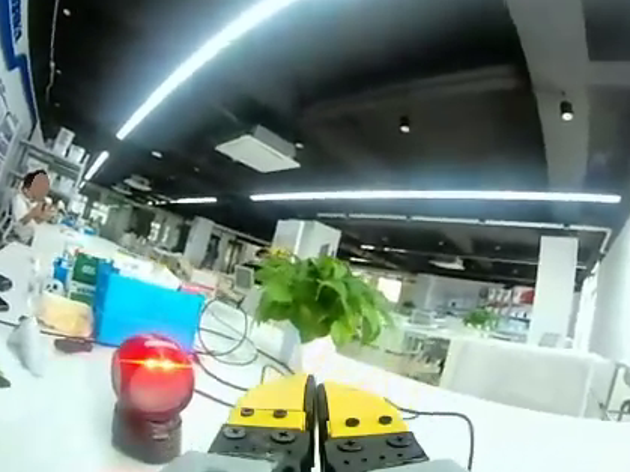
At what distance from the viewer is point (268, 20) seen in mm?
2124

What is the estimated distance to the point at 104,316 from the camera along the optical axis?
1.622ft

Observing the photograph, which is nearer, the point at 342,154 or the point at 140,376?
the point at 140,376

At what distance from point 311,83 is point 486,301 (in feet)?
13.800

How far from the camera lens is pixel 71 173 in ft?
14.095

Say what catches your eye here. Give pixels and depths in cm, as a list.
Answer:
- blue box [145, 308]: 55.1 cm
- scanner [151, 394]: 25.4 cm
- plant [321, 296]: 72.3 cm

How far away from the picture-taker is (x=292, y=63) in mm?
2584

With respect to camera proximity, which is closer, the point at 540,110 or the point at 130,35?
the point at 540,110

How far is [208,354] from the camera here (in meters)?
0.688

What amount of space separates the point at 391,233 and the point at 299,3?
3.955m

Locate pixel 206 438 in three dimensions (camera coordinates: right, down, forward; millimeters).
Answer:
(-141, 259, 333)

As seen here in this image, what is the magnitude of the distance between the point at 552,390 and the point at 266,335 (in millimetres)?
952

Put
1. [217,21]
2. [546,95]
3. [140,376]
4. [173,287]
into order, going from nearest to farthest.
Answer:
[140,376] → [173,287] → [546,95] → [217,21]

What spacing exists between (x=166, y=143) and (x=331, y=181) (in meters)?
2.858

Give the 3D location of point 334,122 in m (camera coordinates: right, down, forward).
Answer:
(0.204, -1.226, 3.298)

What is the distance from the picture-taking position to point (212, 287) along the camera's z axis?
1.258 metres

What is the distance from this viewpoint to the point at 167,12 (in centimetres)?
211.8

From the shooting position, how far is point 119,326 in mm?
513
